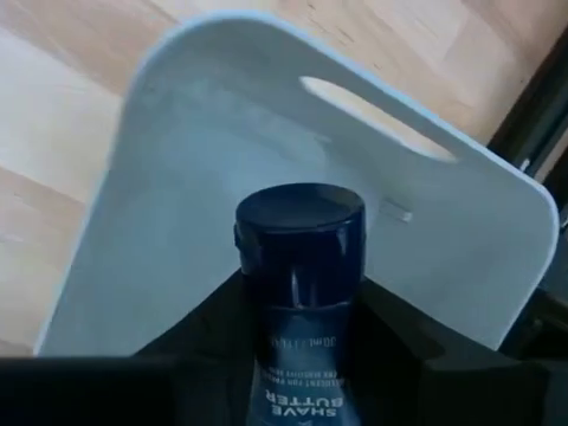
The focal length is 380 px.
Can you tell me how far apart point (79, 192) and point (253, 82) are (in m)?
0.083

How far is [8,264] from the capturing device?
14.5 cm

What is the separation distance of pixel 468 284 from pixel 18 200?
0.577 ft

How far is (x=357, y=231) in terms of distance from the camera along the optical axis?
0.260ft

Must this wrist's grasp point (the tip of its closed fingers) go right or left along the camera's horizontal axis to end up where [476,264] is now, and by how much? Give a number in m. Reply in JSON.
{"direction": "right", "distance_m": 0.069}

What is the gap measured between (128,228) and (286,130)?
0.081 metres

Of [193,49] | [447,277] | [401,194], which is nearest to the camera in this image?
[193,49]

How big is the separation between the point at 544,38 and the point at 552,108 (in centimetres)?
3.8

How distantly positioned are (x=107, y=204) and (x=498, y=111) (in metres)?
0.202

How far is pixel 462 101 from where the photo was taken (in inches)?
7.92

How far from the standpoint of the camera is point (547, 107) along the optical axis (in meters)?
0.202

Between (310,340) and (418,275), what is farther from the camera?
(418,275)

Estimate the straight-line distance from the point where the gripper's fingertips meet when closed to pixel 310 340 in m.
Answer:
0.031

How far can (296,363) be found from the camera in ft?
0.262

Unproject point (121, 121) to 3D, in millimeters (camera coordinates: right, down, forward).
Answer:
(-61, -34, 140)

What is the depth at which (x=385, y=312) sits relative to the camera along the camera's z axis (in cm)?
7.5

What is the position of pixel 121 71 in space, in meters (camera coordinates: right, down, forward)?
(-0.061, -0.053, 0.140)

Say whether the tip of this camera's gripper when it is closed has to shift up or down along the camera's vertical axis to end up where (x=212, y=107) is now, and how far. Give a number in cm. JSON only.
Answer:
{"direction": "up", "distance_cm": 6.2}

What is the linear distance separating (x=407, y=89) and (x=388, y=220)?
0.064 m

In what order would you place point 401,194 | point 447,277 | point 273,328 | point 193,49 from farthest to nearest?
point 401,194 > point 447,277 > point 193,49 > point 273,328

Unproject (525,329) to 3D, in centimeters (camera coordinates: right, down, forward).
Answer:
(9.9, 4.8, 16.3)

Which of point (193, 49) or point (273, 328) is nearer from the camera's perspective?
point (273, 328)

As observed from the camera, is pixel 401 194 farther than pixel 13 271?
Yes

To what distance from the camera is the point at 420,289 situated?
17.2 centimetres

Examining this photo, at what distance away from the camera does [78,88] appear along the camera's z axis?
0.448 ft

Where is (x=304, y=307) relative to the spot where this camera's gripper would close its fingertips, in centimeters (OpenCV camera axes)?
(0.0, 0.0, -3.2)

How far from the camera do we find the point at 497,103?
21.0 cm
